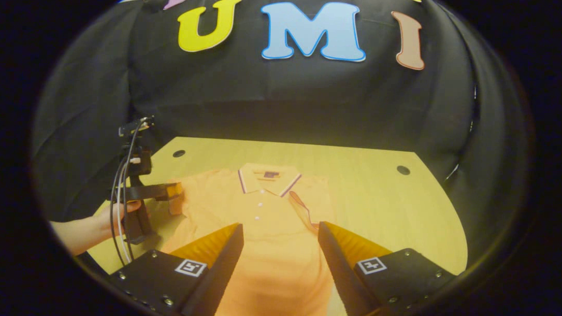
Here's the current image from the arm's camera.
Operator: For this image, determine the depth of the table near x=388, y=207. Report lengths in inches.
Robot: ~13 inches.
